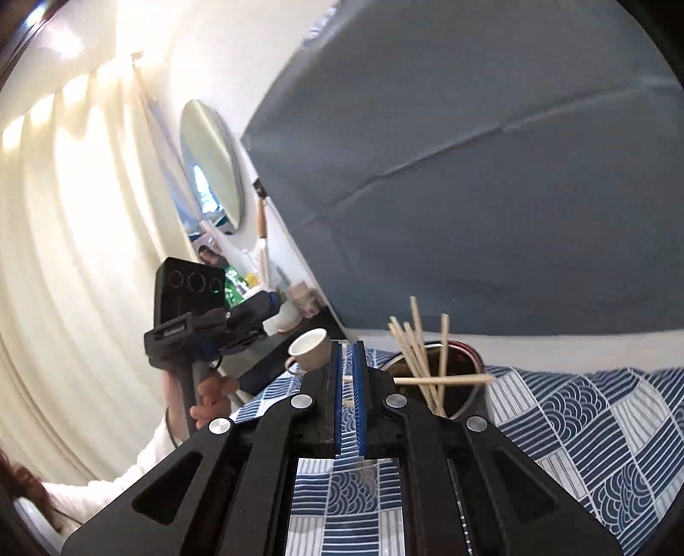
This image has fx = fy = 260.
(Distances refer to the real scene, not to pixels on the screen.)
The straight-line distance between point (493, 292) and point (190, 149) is 115.2 centimetres.
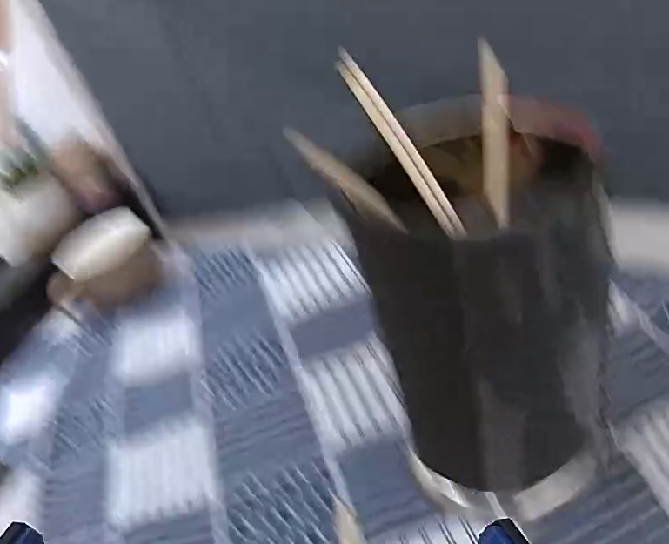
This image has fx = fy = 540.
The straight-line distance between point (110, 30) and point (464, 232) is 52.4 centimetres.
